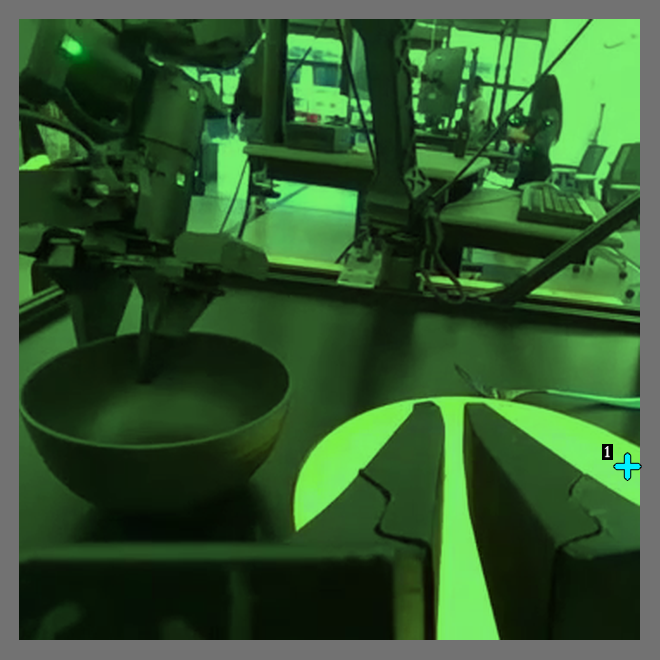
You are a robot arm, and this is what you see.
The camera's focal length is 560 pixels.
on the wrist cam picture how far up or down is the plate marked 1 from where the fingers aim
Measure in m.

down: 0.173

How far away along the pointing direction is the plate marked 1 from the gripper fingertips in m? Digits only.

0.251

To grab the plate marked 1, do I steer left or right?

right

